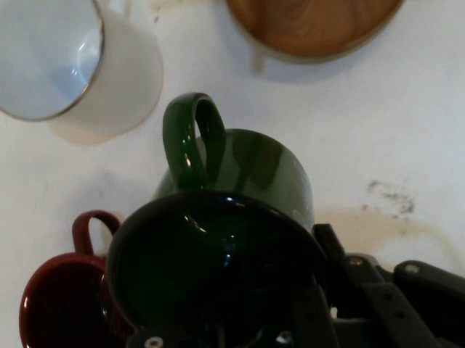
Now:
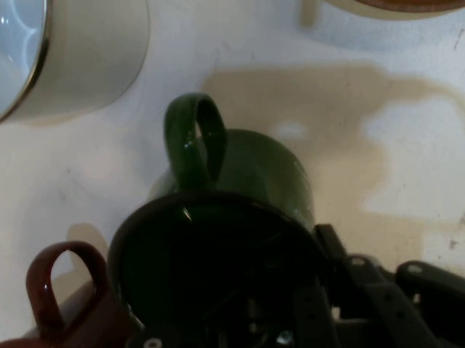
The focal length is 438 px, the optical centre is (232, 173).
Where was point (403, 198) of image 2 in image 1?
[326, 177]
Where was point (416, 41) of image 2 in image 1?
[325, 75]
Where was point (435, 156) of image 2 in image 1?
[344, 147]
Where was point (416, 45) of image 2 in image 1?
[325, 78]
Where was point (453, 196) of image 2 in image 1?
[358, 173]
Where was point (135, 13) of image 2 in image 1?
[153, 67]
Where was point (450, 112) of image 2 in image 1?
[350, 117]
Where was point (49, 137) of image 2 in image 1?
[94, 153]
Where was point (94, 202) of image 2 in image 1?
[121, 196]
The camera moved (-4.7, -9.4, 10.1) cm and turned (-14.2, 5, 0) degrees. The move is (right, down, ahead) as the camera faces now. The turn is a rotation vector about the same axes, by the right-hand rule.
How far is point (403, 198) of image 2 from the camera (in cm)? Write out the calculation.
Same point in image 1: (326, 177)
Lens distortion: small
Corrected for the turn = (326, 177) rotated by (14.2, -5, 0) degrees = (289, 67)
Parallax in y = 67 - 198 = -131 px
Pixels from centre = 67 - 173 = -106 px
Depth = (focal length × move down - pixels from centre × move ahead) / parallax = (438 × (-9.4) - (-106) × 10.1) / (-131) = (-4117.2 - (-1070.6)) / (-131) = -3046.6 / (-131) = 23.3 cm
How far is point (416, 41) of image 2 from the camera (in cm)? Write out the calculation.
Same point in image 1: (325, 75)
Lens distortion: small
Corrected for the turn = (325, 75) rotated by (14.2, -5, 0) degrees = (292, -46)
Parallax in x = 292 - 416 = -124 px
Pixels from centre = 292 - 232 = 60 px
Depth = (focal length × move right - pixels from centre × move ahead) / parallax = (438 × (-4.7) - 60 × 10.1) / (-124) = (-2058.6 - 606) / (-124) = -2664.6 / (-124) = 21.5 cm
